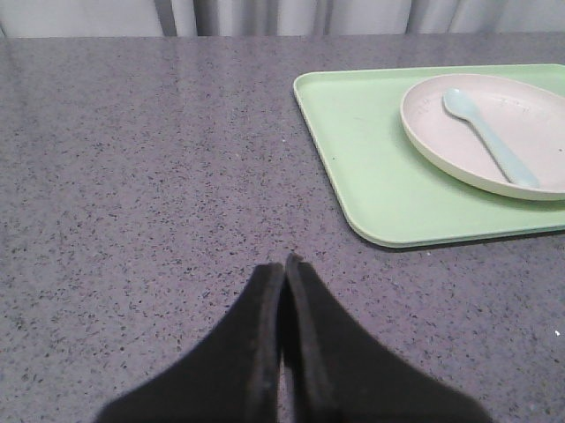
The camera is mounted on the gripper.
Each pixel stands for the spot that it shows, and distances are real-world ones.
the spot at (447, 347) to the spot at (202, 336) straight line - 14.9 centimetres.
camera-nearest of the spot at (202, 336) and the spot at (531, 178) - The spot at (202, 336).
the spot at (390, 122) depth from viewpoint - 45.4 centimetres.
Distance (the spot at (390, 122), the spot at (411, 315)) - 23.2 centimetres.
camera distance difference the spot at (378, 208) vs the spot at (13, 288) - 7.3 centimetres.
distance from camera to the spot at (447, 347) - 26.7 centimetres.
the spot at (411, 315) z-depth - 28.3 centimetres.
